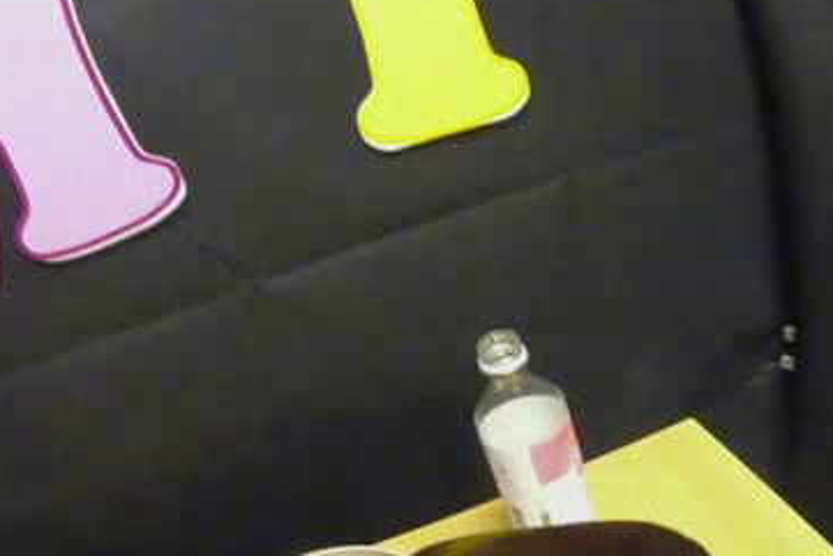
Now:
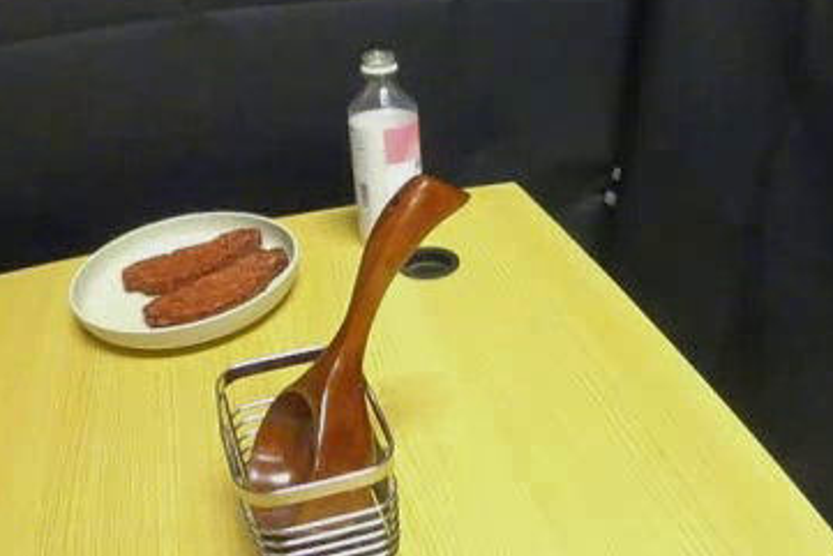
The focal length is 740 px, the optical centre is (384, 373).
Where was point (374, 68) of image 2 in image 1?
[496, 362]
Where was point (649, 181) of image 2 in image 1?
[831, 337]
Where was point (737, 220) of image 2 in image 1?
out of view
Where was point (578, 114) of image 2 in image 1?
[732, 280]
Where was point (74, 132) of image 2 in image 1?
[155, 443]
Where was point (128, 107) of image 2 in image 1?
[208, 405]
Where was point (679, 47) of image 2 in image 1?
out of view
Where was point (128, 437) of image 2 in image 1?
out of view
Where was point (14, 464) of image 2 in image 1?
out of view
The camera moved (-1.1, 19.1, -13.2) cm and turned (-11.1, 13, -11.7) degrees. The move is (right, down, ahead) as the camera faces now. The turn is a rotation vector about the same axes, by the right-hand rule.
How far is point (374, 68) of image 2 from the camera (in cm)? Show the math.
Same point in image 1: (496, 362)
Lens distortion: too large to triangulate
Depth ≈ 55.8 cm
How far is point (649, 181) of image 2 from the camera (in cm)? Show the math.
Same point in image 1: (831, 337)
Lens distortion: too large to triangulate
Depth ≈ 93.1 cm
